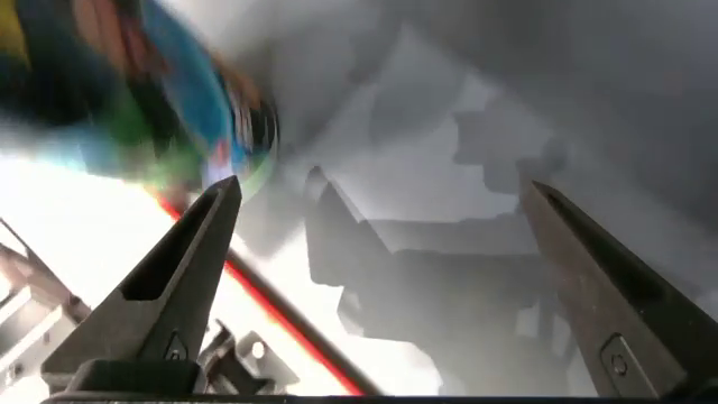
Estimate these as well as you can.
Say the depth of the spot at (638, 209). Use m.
0.170

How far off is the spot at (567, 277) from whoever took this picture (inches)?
3.8

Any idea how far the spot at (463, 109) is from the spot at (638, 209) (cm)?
9.4

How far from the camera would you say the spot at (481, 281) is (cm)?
17.7

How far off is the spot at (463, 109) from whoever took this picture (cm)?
18.7

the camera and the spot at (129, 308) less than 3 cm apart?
no

